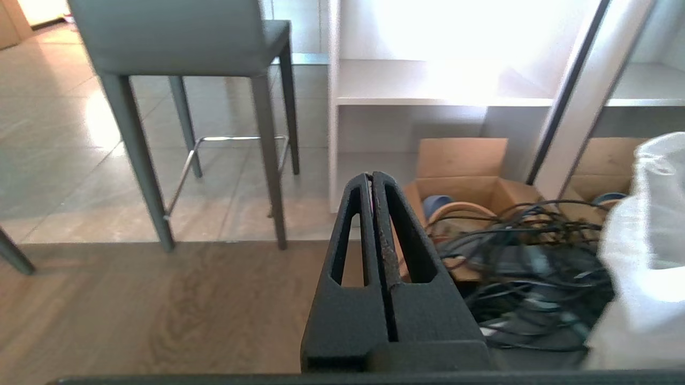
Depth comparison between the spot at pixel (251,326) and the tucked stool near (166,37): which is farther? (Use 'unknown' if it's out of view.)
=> The spot at pixel (251,326)
